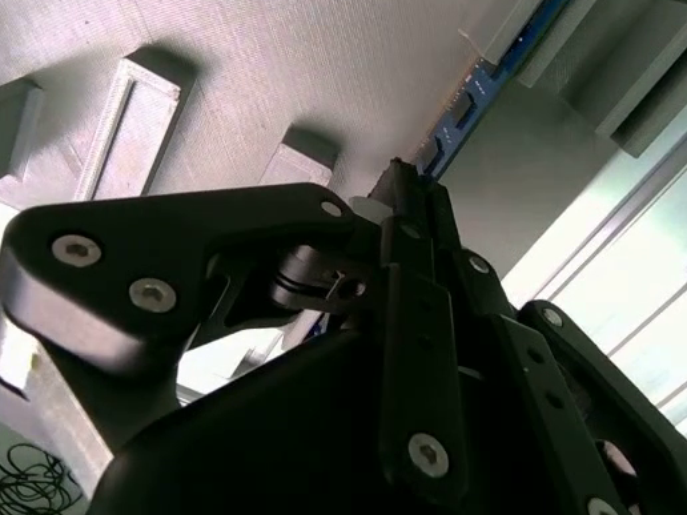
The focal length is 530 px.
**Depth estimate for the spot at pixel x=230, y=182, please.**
Looks like 16.9 cm.

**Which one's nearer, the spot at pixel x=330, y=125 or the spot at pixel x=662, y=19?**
The spot at pixel x=662, y=19 sits closer.

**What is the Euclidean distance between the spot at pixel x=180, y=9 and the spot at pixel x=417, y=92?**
Around 6.9 cm, point to point.

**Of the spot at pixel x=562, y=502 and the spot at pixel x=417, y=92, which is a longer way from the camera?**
The spot at pixel x=417, y=92 is deeper.

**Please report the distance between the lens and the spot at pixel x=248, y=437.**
It's about 6.7 cm away.

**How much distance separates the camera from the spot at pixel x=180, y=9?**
The camera is 14.2 cm from the spot at pixel x=180, y=9.

